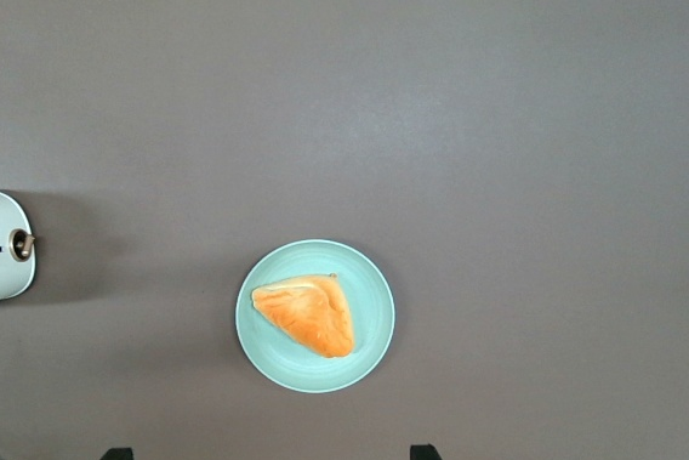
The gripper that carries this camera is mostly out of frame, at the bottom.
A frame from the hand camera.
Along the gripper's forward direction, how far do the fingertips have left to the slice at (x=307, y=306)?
Roughly 41.0 centimeters ahead of the tips.
